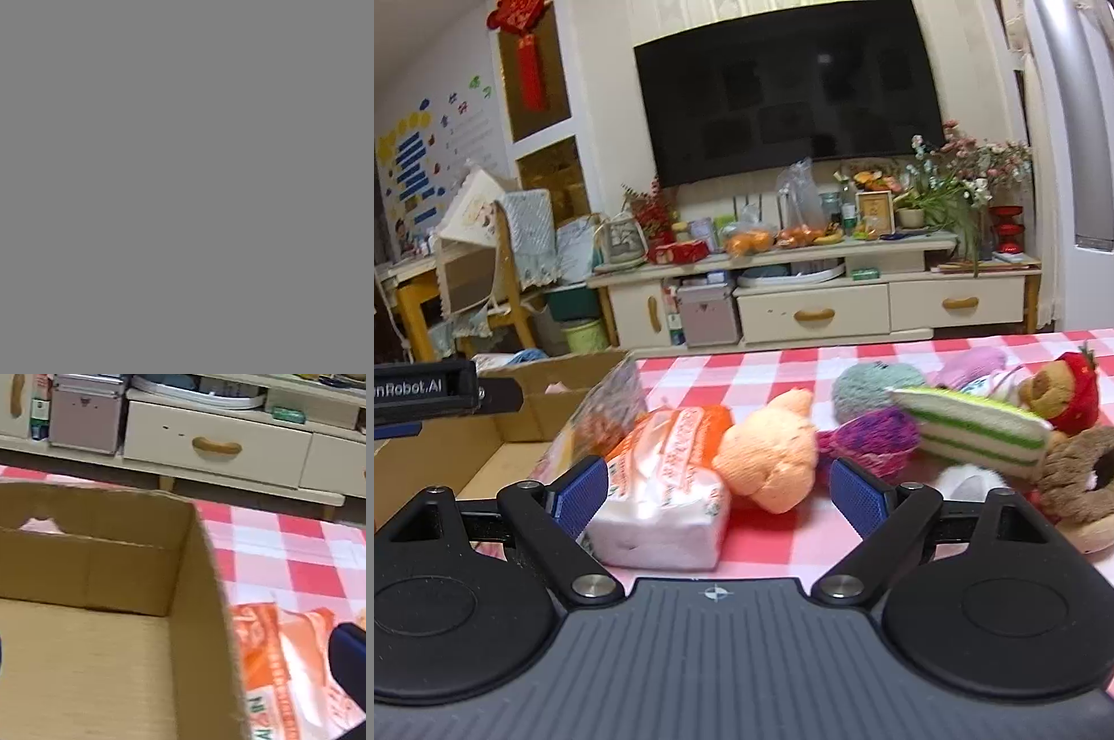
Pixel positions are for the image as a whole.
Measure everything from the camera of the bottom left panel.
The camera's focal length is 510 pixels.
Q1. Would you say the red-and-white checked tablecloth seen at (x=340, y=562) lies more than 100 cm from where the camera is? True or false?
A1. false

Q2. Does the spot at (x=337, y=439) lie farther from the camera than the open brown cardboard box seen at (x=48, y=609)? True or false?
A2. true

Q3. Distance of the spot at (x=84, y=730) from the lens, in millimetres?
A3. 279 mm

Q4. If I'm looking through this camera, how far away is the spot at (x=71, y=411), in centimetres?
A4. 135.2 cm

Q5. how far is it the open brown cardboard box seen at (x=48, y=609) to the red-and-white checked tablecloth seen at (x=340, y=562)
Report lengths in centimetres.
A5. 29.7 cm

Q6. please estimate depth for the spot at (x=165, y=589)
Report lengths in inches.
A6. 14.3 in

